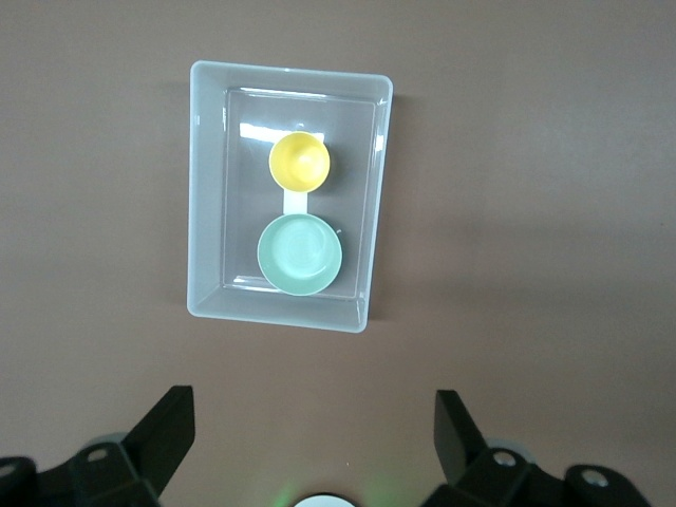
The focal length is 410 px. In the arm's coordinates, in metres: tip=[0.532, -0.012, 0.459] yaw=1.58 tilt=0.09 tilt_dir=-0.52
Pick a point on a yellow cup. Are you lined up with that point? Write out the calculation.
Yellow cup: at (299, 157)
Spot straight below the gripper: (348, 247)
Offset right in the picture: about -0.064 m
Offset up in the picture: about 0.131 m
Picture right, in the arm's axes = (cos(yaw), sin(yaw)) = (cos(1.58), sin(1.58)) = (-0.009, 1.000)
Picture up, in the arm's axes = (-sin(yaw), cos(yaw)) = (-1.000, -0.009)
Move = offset right * picture right + offset up * picture up = -0.064 * (-0.009, 1.000) + 0.131 * (-1.000, -0.009) = (-0.130, -0.065) m
Goal = tip + move = (0.532, -0.012) + (-0.130, -0.065) = (0.402, -0.077) m
Distance to move = sqrt((-0.130)^2 + (-0.065)^2) = 0.145 m
Lined up (within 0.02 m)? 0.145 >= 0.02, so no
